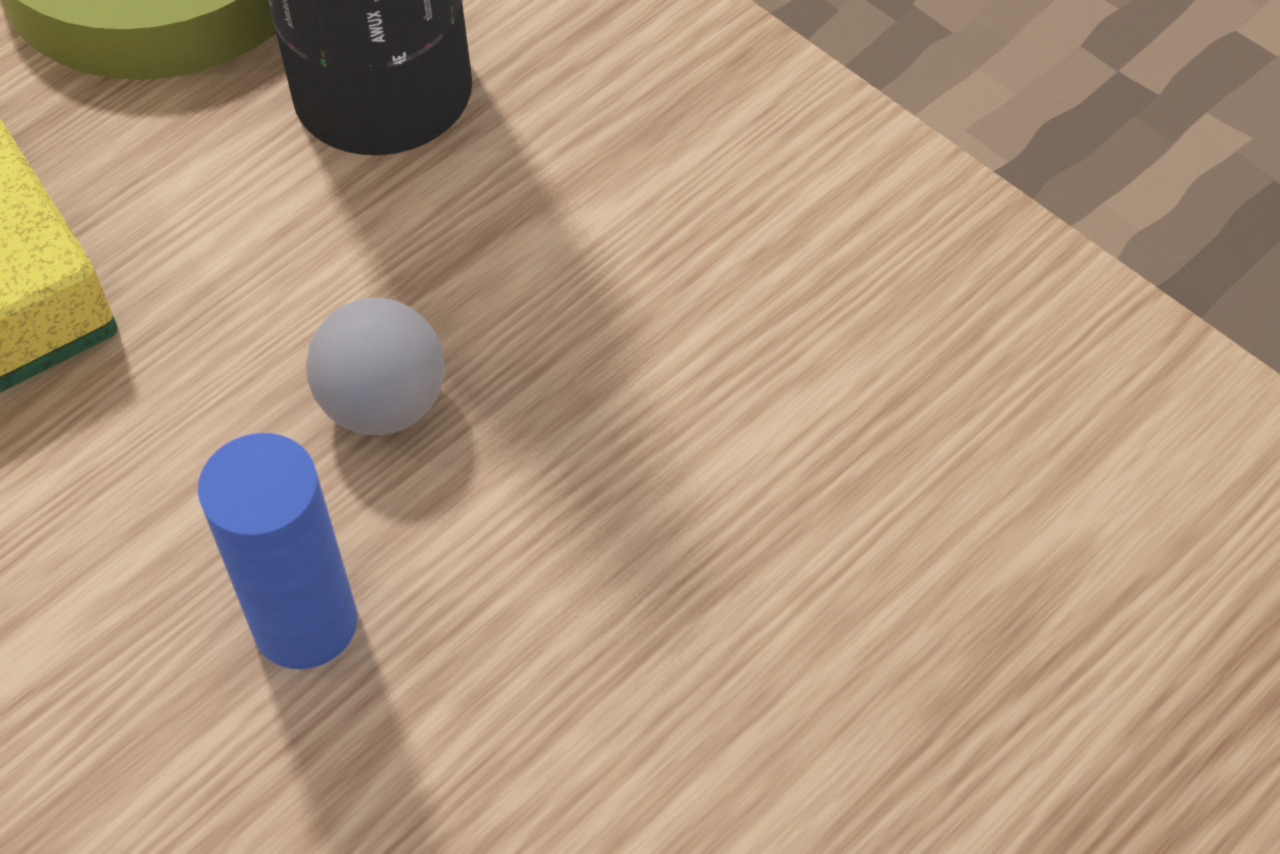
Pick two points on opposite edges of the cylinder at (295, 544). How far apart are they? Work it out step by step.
True size: about 2.9 cm
Endpoints: (227, 571), (333, 530)
Apparent size = sqrt((333 - 227)^2 + (571 - 530)^2) = 114 px
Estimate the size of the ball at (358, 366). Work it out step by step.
True size: about 3.9 cm
Endpoints: (306, 366), (444, 366)
Apparent size = 444 - 306 = 138 px
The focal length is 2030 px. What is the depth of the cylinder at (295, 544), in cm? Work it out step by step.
Distance from the camera = focal length * true size / apparent size = 2030 * 2.9 / 114 = 51.6 cm
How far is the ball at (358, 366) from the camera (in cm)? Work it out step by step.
Distance from the camera = focal length * true size / apparent size = 2030 * 3.9 / 138 = 57.4 cm
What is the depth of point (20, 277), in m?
0.592
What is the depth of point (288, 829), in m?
0.534
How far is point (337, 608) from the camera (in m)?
0.545
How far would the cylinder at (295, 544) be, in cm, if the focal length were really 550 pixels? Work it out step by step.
Distance from the camera = focal length * true size / apparent size = 550 * 2.9 / 114 = 14.0 cm
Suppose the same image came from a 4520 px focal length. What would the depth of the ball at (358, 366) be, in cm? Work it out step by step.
Distance from the camera = focal length * true size / apparent size = 4520 * 3.9 / 138 = 127.7 cm
